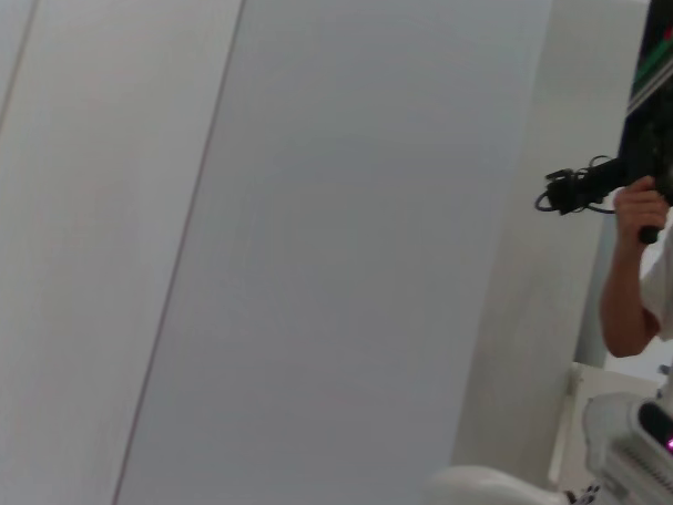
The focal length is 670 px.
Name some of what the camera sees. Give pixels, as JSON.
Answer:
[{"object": "person", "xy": [646, 280]}]

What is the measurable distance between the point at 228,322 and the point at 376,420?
21.6 centimetres

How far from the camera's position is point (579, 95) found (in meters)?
1.968

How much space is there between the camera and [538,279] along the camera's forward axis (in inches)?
75.11

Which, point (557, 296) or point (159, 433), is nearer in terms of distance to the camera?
point (159, 433)

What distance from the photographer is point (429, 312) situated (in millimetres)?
833

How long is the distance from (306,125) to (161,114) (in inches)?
8.00

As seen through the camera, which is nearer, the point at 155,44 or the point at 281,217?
the point at 155,44

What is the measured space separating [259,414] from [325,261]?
0.203 metres

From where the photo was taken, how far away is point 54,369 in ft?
2.028

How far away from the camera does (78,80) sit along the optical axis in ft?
1.850

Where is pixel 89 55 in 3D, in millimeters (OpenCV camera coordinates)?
(-209, -167, 574)

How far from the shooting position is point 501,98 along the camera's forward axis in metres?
0.863

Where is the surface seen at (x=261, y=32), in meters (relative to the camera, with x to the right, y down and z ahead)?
(-0.099, -0.288, 0.886)

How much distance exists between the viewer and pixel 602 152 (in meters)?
1.953

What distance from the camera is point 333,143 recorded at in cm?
86.0

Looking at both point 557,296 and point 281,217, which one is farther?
point 557,296

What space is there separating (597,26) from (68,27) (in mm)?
1814
